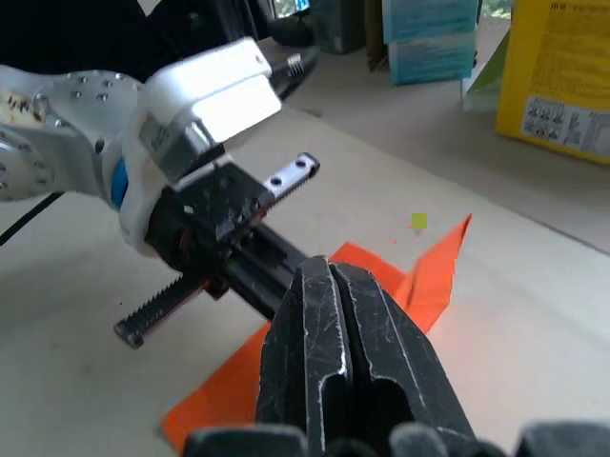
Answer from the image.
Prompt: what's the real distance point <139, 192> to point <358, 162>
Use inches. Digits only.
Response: 8

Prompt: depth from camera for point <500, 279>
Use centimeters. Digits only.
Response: 20

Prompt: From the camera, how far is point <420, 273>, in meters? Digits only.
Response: 0.20

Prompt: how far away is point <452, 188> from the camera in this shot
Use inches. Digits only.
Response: 10

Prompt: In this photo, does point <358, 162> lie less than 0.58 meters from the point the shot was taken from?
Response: Yes

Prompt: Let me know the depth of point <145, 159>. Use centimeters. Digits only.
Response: 14

